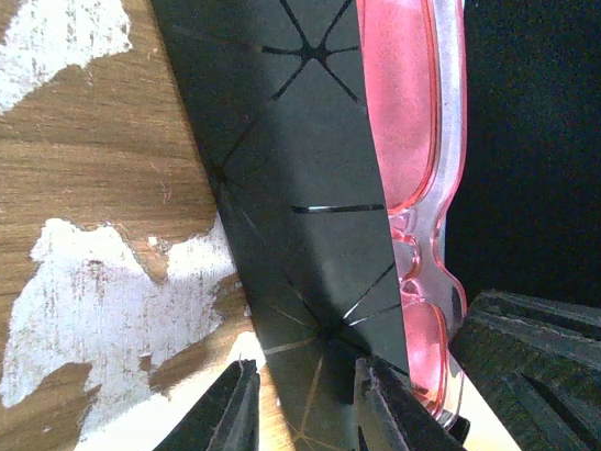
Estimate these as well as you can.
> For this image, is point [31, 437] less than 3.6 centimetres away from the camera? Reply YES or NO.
NO
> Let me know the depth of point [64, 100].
7.1 centimetres
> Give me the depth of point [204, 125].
8.2 centimetres
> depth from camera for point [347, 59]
7.1 centimetres
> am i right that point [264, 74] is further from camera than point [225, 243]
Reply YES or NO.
NO
